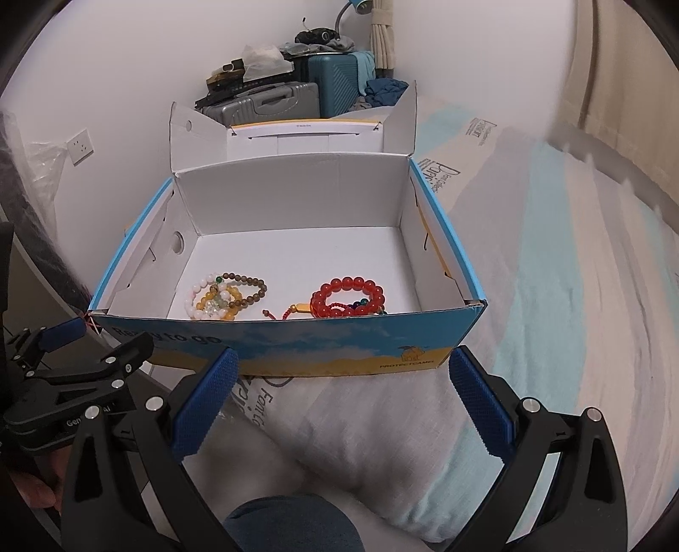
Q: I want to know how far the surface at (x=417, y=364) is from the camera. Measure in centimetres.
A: 23.7
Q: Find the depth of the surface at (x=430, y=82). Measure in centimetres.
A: 98.5
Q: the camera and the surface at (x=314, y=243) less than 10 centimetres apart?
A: No.
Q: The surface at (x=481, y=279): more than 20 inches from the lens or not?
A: No.
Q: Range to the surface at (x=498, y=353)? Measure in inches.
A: 10.2
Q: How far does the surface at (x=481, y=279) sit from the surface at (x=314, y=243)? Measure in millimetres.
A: 243
